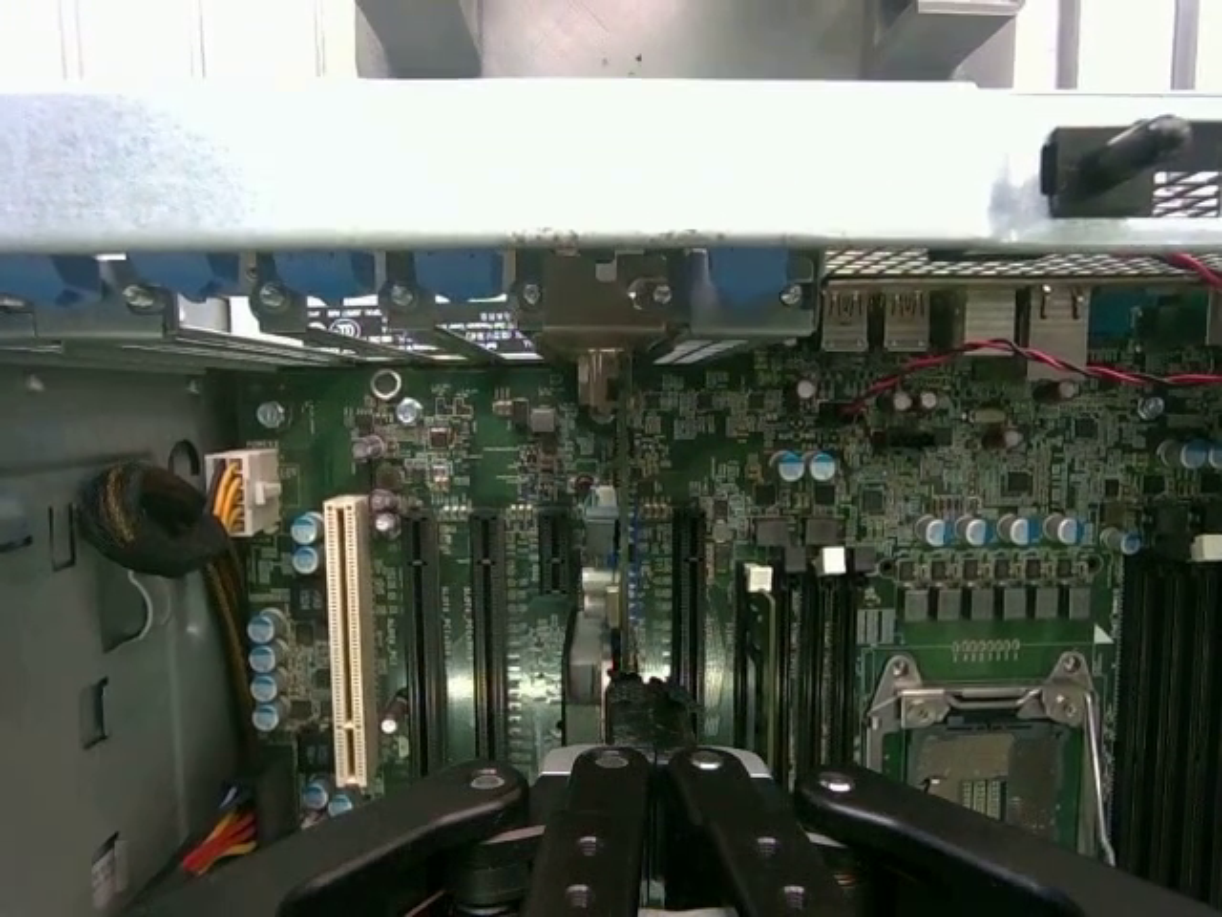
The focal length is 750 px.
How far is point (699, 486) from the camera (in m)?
0.23
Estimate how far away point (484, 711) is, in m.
0.23
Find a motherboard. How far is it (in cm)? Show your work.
Position in the image: (875, 581)
Edge pixels: (249, 554), (1123, 592)
Apparent size = sqrt((1123 - 249)^2 + (592 - 554)^2) = 875 px
True size: about 27.3 cm
Depth = focal length * true size / apparent size = 750 * 27.3 / 875 = 23.4 cm
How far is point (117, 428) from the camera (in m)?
0.18
